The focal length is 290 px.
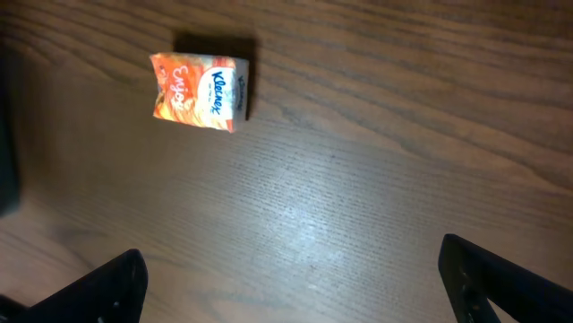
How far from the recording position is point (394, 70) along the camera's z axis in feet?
0.649

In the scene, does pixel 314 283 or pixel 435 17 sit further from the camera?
pixel 314 283

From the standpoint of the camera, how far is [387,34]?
19.2 cm

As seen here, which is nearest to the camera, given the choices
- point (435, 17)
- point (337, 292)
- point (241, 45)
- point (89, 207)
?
point (435, 17)

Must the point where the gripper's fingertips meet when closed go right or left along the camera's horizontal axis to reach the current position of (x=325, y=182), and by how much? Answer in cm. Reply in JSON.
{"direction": "right", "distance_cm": 3.4}

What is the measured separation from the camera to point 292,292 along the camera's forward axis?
0.282 meters

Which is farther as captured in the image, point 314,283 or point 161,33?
point 314,283

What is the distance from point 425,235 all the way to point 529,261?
0.072 meters

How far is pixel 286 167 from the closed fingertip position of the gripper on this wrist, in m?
0.151

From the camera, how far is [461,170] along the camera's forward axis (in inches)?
8.05

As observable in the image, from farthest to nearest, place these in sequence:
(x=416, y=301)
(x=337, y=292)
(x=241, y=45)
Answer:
(x=337, y=292) > (x=416, y=301) > (x=241, y=45)

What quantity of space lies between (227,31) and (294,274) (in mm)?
220

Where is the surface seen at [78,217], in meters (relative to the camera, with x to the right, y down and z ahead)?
(-0.244, 0.068, 0.342)

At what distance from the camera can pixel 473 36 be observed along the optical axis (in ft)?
0.587

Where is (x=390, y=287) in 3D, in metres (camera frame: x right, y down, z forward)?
(0.092, 0.110, 0.249)

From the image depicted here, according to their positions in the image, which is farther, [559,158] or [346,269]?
[346,269]

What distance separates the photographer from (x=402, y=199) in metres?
0.223

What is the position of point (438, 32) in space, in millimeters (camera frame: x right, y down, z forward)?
(98, -81, 184)

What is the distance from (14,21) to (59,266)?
0.297 meters

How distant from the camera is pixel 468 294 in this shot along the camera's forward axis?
0.082m

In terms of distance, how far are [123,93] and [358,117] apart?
0.214 meters

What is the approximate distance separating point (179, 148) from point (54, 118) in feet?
0.506

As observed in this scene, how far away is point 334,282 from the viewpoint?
0.265 m

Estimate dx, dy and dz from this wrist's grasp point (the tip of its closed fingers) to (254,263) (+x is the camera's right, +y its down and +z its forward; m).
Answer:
(-0.028, 0.066, 0.190)

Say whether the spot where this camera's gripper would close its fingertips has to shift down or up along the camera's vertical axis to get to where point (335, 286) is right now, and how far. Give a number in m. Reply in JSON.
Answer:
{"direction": "down", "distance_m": 0.081}

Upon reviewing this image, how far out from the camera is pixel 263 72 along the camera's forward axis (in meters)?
0.224

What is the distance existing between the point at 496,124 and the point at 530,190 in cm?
5.3
